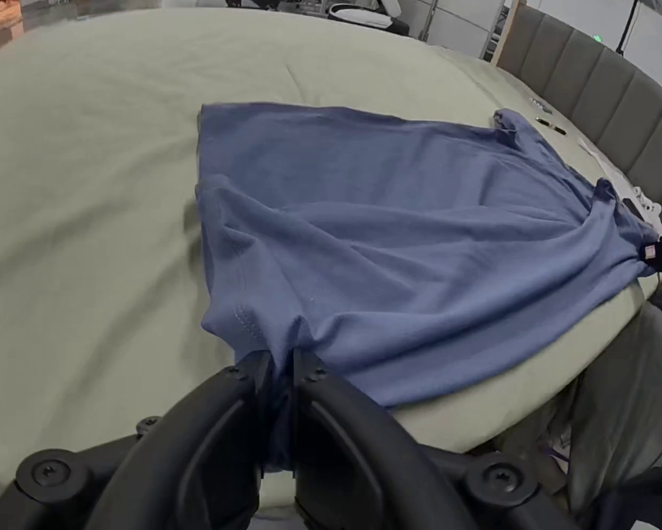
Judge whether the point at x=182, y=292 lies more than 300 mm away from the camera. No.
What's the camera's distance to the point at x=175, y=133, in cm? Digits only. 24.4
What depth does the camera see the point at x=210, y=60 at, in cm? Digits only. 37.1
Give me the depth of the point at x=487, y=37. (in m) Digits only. 2.075
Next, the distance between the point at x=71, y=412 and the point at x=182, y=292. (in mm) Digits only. 97
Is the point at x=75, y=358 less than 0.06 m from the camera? No.
